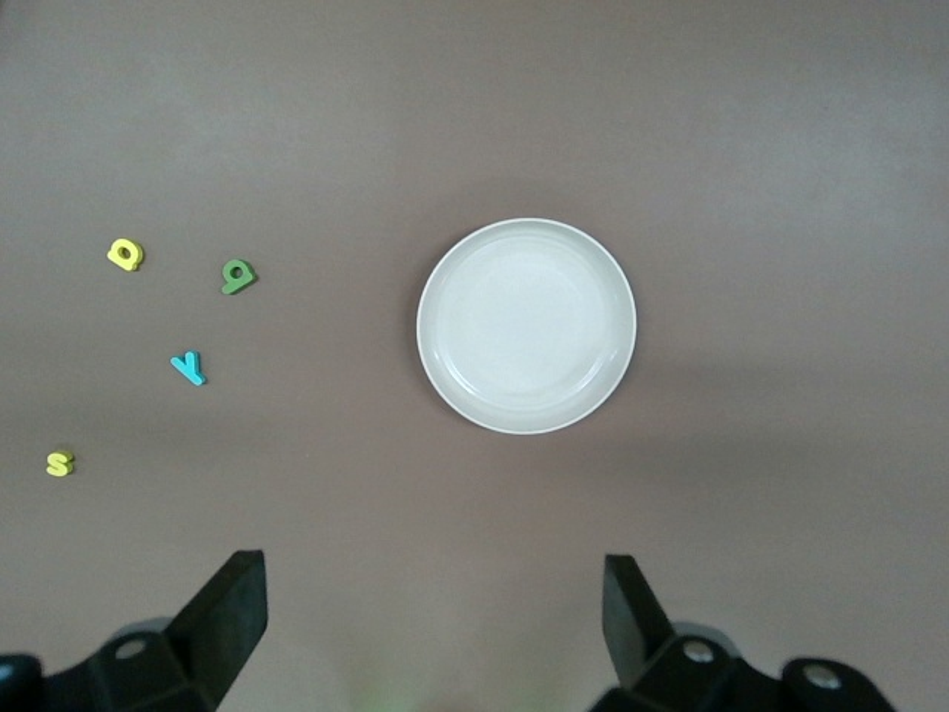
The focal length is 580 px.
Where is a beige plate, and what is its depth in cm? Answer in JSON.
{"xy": [527, 328], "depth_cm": 53.9}
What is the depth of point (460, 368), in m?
0.54
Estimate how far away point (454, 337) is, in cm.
53.6
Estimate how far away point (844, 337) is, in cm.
54.8
